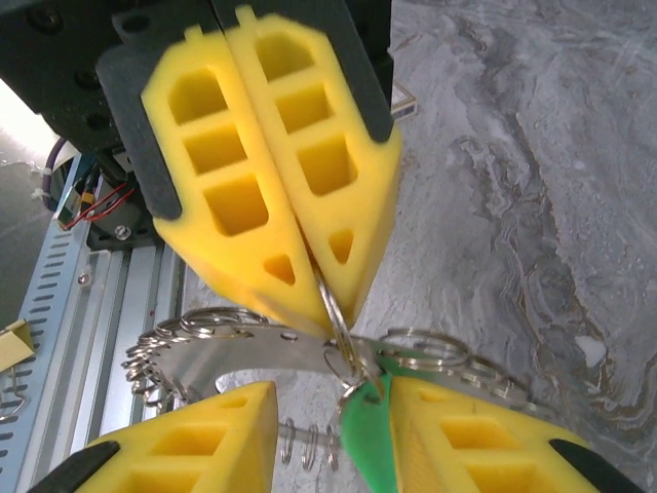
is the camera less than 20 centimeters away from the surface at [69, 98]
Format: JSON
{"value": true}
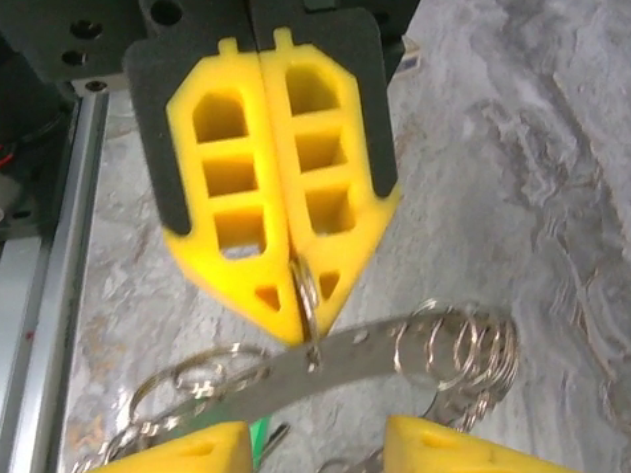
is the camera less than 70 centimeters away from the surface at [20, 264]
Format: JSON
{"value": true}
